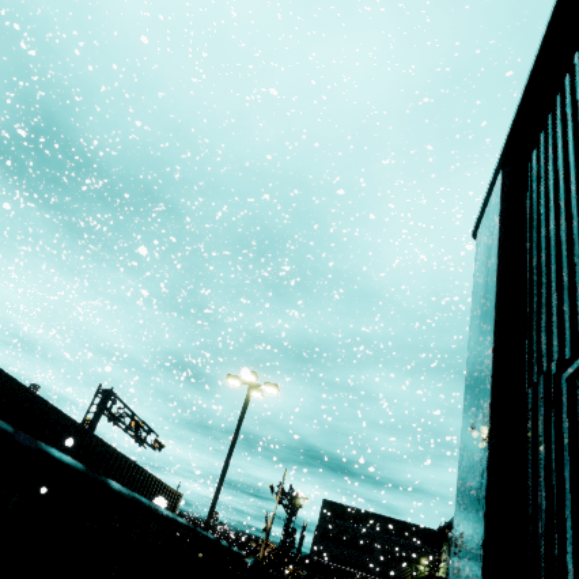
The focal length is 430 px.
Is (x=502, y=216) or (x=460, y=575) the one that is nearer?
(x=460, y=575)

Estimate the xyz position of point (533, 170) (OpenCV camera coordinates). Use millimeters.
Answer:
(2141, -1015, 4353)

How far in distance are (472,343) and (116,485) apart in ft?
13.4

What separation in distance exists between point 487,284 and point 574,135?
1294 millimetres

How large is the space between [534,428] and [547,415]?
193 mm

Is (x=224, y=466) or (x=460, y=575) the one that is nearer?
(x=460, y=575)

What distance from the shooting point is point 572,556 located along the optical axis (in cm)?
214

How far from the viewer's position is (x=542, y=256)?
3.52 metres

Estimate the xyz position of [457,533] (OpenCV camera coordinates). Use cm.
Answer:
(129, 192, 334)

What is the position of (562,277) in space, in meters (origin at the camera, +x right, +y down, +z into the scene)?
(1.71, -0.04, 3.03)

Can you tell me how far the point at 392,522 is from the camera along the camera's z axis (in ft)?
193

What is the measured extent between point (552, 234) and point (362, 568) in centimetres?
6487

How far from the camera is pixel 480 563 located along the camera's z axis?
2626 millimetres

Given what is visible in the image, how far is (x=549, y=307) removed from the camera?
10.2ft

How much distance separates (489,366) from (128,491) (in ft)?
10.5

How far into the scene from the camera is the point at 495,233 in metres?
4.32

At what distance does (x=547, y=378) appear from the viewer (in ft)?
9.44

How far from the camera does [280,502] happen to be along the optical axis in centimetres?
3142

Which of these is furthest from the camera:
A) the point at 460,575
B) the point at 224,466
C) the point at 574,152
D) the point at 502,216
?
the point at 224,466

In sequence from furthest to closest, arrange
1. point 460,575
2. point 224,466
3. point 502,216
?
point 224,466
point 502,216
point 460,575

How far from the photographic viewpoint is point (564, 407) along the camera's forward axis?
8.66ft

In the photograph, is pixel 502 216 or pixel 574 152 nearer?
pixel 574 152

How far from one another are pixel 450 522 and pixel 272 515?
35.8 m
